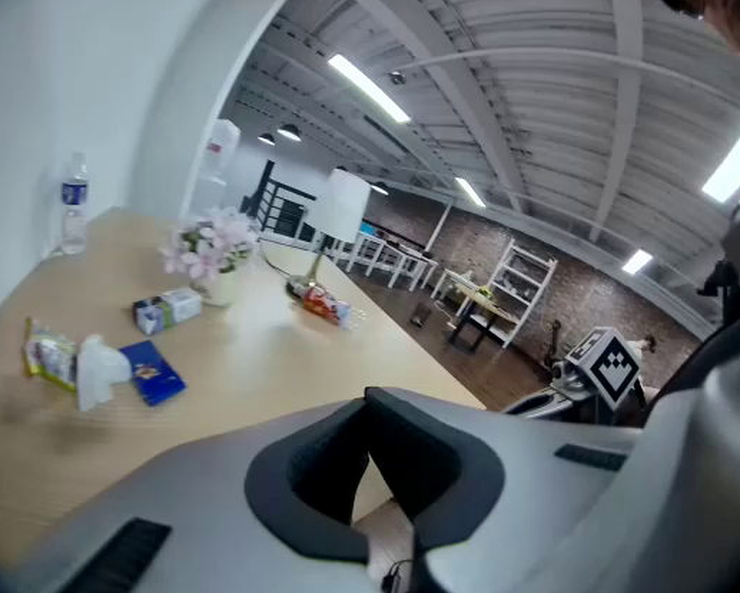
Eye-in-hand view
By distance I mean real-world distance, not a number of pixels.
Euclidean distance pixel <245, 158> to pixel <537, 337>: 7.93 m
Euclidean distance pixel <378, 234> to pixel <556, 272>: 3.72 m
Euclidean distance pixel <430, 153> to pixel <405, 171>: 1.27 m
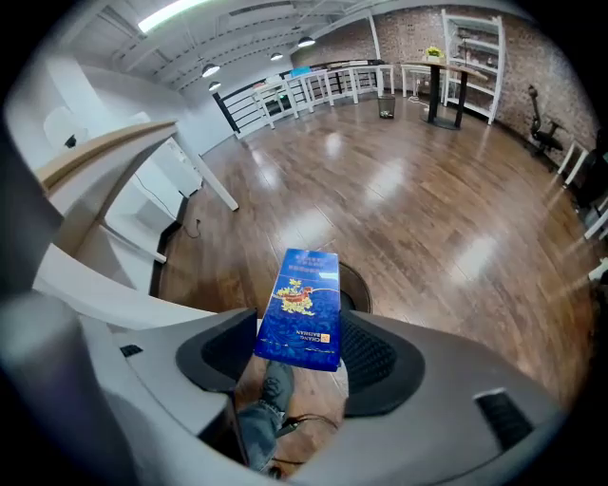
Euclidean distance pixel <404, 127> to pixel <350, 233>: 1.48 m
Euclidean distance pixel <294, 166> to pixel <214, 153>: 2.94 m
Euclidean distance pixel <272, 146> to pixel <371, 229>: 1.66 m
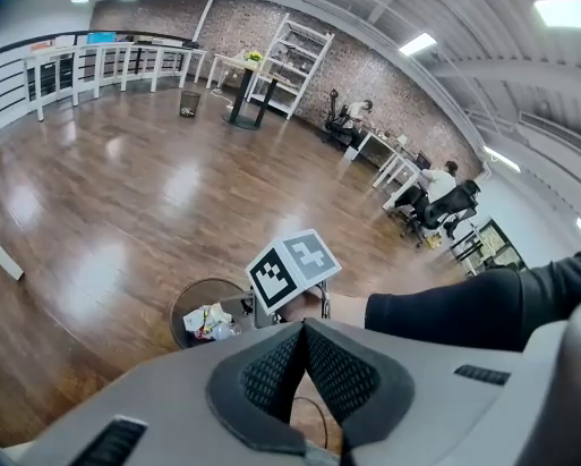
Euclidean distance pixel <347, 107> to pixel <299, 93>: 1.07 m
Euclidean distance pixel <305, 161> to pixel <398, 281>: 1.68 m
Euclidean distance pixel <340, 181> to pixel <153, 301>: 2.16 m
